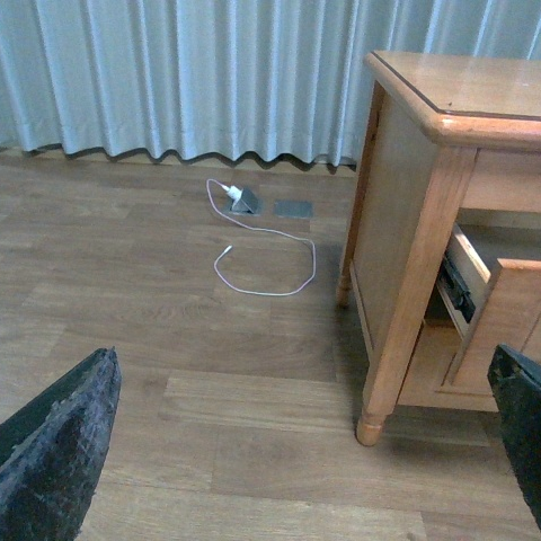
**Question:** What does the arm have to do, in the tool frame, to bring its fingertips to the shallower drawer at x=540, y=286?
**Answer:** right by 22.9cm, then down by 12.3cm, then forward by 23.8cm

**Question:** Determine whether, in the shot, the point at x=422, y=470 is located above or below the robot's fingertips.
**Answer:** below

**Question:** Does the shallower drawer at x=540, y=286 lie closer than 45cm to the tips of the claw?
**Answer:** yes

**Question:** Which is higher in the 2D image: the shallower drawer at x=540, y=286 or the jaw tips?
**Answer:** the shallower drawer at x=540, y=286

